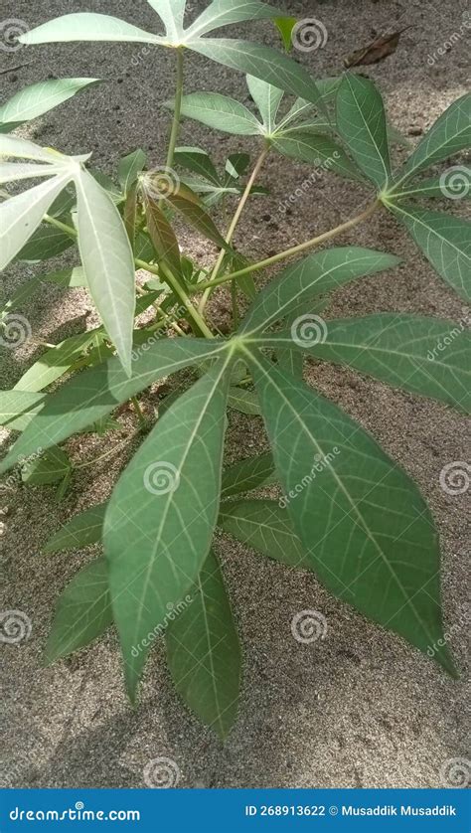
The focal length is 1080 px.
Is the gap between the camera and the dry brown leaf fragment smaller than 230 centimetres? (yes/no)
yes

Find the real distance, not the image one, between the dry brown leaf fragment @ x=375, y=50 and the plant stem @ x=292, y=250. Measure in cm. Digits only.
41.6

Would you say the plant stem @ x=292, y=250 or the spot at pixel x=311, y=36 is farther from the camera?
spot at pixel x=311, y=36

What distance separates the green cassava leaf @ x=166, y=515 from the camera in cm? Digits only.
44.6

